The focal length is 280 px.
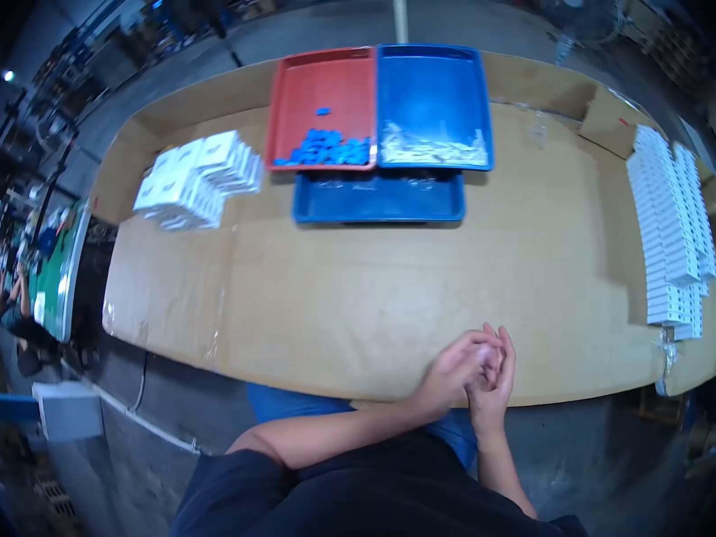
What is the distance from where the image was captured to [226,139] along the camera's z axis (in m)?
0.52

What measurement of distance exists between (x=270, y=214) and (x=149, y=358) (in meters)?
1.53

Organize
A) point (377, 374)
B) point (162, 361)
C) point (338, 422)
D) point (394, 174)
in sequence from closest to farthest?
point (338, 422)
point (377, 374)
point (394, 174)
point (162, 361)

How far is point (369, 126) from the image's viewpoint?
0.52 metres

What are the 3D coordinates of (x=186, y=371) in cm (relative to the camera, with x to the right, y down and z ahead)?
(-99.7, 59.7, 129.9)

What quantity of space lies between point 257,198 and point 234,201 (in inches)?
2.92

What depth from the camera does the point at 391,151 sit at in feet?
1.74

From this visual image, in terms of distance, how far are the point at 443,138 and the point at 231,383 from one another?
58.55 inches

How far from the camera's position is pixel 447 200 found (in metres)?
0.55

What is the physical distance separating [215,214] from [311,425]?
53.7 centimetres

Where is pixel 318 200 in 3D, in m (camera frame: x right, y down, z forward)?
(-0.087, -0.149, 0.591)

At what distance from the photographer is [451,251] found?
52.6cm

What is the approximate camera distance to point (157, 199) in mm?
482

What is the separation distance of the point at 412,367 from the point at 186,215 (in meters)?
0.61

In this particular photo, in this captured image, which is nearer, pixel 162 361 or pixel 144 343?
pixel 144 343

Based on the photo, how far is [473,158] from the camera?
49.4 cm

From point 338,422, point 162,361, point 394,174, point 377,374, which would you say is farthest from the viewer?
point 162,361

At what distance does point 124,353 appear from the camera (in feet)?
4.51

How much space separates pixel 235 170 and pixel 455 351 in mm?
552

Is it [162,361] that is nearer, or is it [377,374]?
[377,374]

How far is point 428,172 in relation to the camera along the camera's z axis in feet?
1.83

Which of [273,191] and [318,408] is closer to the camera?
[318,408]

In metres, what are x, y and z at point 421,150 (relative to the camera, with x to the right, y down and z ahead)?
(0.132, -0.244, 0.523)
